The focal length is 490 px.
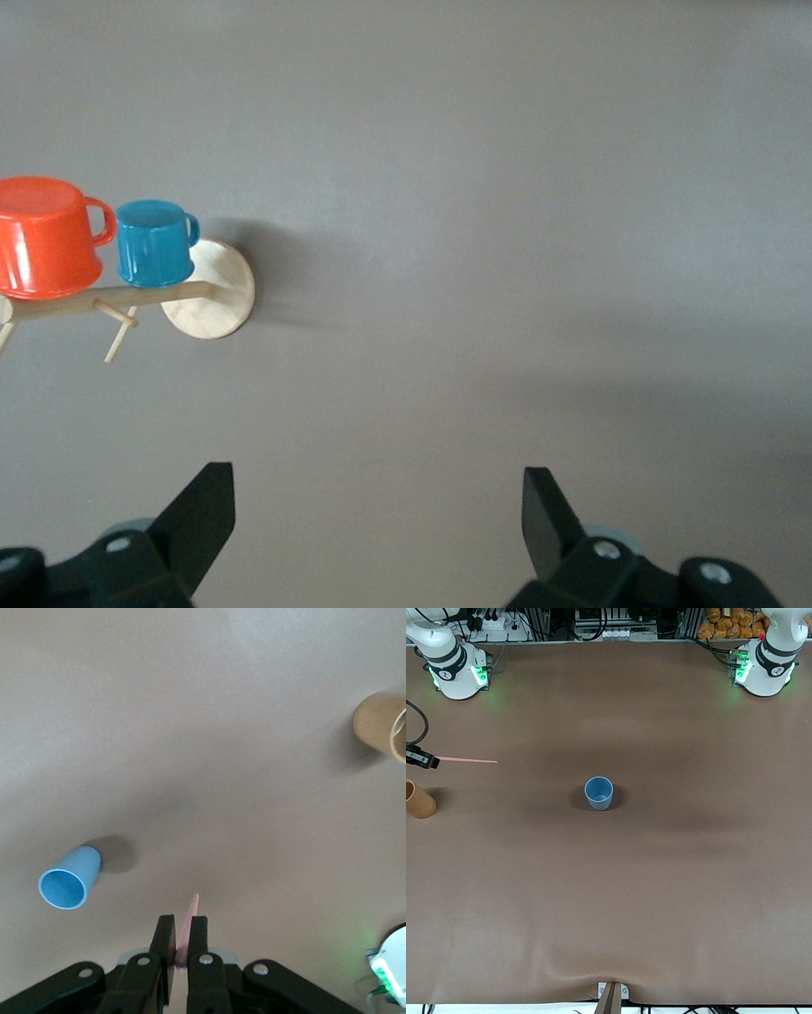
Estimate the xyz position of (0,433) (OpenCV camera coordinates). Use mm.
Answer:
(-593, 179, 707)

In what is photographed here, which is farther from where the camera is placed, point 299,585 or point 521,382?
point 299,585

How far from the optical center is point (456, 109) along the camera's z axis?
0.585m

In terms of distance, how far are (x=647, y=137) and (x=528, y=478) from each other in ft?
1.768

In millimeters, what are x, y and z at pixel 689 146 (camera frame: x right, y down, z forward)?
(318, -186, 556)

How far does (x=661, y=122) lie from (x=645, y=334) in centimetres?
24.4

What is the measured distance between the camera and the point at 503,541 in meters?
0.627

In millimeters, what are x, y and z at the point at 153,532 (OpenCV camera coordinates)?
(-61, 53, 116)

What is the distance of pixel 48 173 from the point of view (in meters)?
0.660

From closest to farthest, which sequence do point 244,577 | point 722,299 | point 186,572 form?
point 186,572, point 722,299, point 244,577

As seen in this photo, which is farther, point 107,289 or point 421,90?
point 421,90

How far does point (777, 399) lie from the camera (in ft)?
1.867

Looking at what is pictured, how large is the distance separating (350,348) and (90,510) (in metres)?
0.458

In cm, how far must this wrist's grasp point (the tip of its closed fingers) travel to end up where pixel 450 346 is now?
45.3

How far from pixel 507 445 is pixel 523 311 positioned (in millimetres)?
170

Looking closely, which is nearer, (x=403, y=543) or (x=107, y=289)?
(x=107, y=289)

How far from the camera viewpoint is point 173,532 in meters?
0.115

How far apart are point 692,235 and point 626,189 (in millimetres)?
92

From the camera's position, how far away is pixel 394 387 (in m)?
0.626

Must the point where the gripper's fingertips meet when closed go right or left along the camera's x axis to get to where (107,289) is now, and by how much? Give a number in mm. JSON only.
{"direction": "left", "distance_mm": 274}

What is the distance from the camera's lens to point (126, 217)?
18.81 inches

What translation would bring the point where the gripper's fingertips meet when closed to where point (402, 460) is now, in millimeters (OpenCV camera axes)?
(1, 133, 470)

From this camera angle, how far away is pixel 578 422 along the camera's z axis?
601mm

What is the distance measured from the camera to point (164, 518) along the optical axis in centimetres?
11.7

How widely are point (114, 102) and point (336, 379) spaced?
1.531ft

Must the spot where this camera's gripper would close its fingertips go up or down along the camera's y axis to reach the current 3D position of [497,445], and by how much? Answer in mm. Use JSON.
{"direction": "down", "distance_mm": 108}

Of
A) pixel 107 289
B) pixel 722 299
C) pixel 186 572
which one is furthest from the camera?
pixel 722 299
